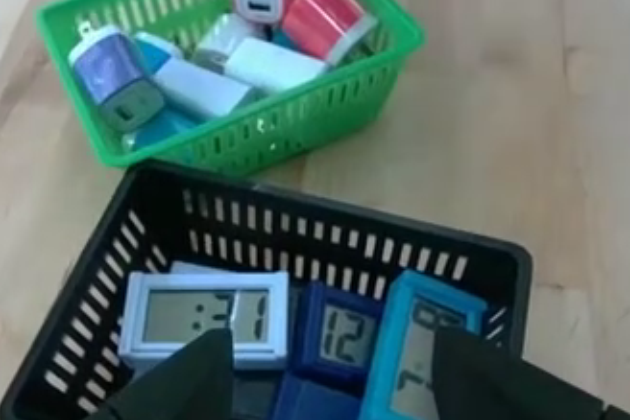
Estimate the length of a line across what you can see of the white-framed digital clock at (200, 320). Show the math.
Physical size ≈ 6.2 cm
Opposite edges: (121, 320), (287, 320)
Apparent size = 287 − 121 = 166 px
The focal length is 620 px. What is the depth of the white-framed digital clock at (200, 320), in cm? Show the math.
Depth = focal length × physical size ÷ apparent size = 620 × 6.2 ÷ 166 = 23.2 cm
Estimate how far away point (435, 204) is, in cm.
29.8
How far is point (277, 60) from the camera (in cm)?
29.4
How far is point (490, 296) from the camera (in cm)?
23.2
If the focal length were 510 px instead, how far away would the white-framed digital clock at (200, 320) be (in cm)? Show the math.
Depth = focal length × physical size ÷ apparent size = 510 × 6.2 ÷ 166 = 19.0 cm
